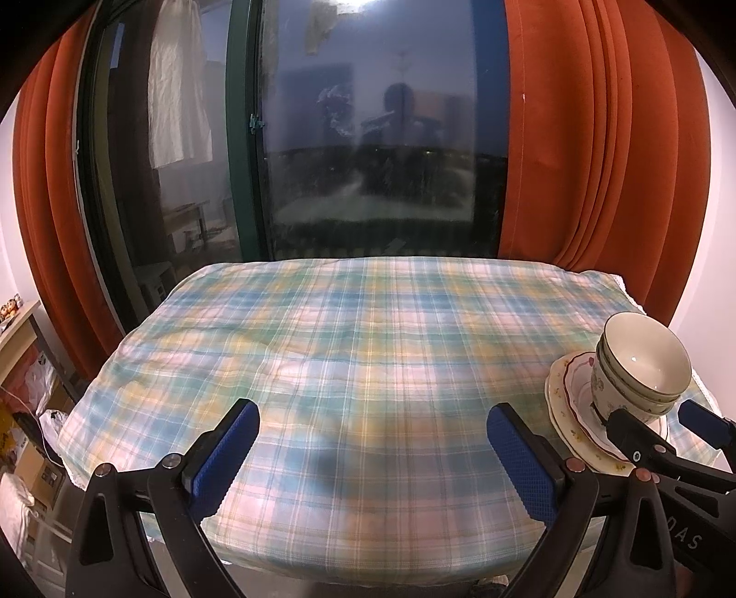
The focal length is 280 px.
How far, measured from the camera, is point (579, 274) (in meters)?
0.598

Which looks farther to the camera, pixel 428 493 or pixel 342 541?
pixel 428 493

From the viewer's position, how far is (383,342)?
1.301 ft

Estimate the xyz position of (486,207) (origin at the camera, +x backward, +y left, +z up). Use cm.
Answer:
(-72.5, -33.3, 32.9)

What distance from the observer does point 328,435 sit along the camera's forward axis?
272 mm

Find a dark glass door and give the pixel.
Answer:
(368, 137)

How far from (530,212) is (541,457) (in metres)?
0.675

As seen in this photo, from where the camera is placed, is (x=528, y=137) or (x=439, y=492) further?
(x=528, y=137)

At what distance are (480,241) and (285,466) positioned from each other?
2.565 feet

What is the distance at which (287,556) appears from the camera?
16.5 centimetres

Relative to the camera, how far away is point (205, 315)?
0.453 metres

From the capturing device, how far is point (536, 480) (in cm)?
6.3

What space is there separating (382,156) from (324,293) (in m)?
0.431

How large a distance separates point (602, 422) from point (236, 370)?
45.8cm

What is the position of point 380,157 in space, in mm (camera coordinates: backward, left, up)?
(-665, -24, 438)

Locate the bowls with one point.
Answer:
(644, 373)

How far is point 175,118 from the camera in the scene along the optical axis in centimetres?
58.9

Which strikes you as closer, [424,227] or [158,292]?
[424,227]

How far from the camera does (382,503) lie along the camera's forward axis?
212 mm
